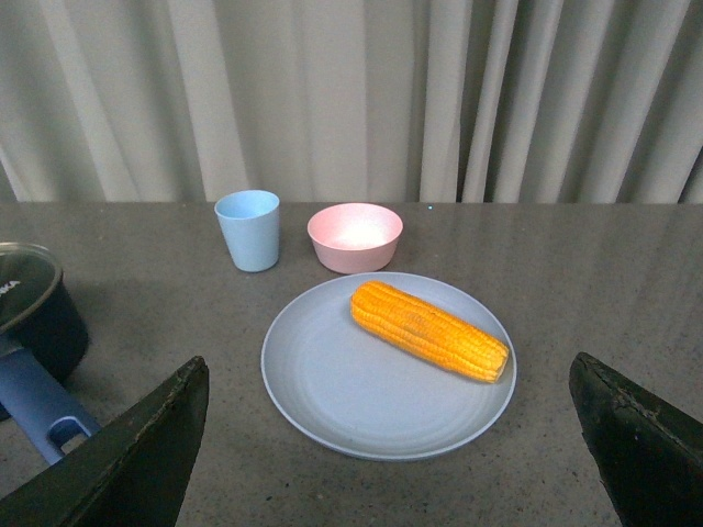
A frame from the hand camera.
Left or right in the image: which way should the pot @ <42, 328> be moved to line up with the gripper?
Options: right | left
right
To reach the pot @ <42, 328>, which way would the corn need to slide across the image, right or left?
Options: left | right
left
